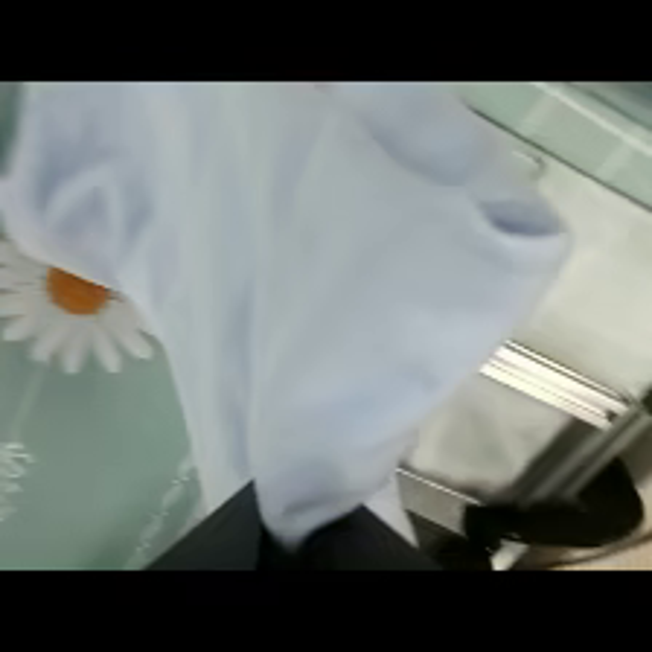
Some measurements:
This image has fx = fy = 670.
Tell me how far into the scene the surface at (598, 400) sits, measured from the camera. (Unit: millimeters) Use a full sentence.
Looking through the camera, the surface at (598, 400) is about 440 millimeters away.

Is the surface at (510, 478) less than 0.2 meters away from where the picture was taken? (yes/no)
No.

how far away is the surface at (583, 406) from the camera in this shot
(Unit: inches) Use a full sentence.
The surface at (583, 406) sits 17.4 inches from the camera.

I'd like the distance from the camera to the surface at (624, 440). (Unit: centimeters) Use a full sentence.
From the lens, the surface at (624, 440) is about 45.3 centimeters away.

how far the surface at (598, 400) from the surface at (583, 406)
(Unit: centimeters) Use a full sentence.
Measured point to point, the surface at (598, 400) and the surface at (583, 406) are 1.0 centimeters apart.

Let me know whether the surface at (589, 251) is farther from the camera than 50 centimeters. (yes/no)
No.

